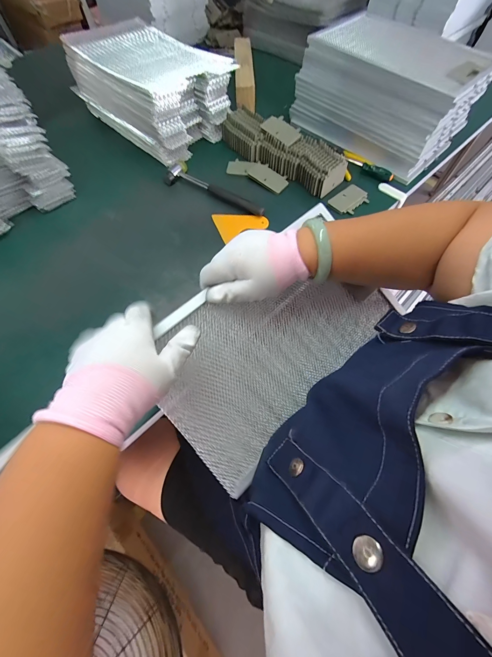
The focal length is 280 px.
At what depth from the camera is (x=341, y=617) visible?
0.130m

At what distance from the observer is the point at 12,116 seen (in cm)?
44.4

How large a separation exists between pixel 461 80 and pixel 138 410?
72.4cm

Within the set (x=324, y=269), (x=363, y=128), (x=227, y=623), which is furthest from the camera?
(x=227, y=623)

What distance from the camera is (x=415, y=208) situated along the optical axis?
0.986 feet

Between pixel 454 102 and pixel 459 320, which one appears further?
pixel 454 102

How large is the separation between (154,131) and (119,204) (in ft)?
0.538

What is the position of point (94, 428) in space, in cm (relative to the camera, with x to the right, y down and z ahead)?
(-9.9, 6.6, 18.1)

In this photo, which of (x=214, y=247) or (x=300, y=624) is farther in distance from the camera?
(x=214, y=247)

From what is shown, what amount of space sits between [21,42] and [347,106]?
2.278 meters

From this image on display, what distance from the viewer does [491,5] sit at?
0.731 m

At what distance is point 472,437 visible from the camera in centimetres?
15.4

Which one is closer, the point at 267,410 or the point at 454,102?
the point at 267,410

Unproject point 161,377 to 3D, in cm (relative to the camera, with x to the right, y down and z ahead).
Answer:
(-7.1, 4.2, 23.3)

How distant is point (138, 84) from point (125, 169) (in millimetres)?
162

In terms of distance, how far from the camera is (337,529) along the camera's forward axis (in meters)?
0.151

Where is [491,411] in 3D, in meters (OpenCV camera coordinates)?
(0.145, 0.049, 0.162)

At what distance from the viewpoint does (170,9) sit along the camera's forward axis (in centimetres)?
76.4

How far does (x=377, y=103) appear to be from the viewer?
556 millimetres

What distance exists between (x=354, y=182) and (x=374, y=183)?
1.72 inches

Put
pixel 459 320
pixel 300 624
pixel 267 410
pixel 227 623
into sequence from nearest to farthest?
pixel 300 624
pixel 459 320
pixel 267 410
pixel 227 623

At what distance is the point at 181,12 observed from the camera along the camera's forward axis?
0.796 m

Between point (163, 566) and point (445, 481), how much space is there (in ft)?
3.408
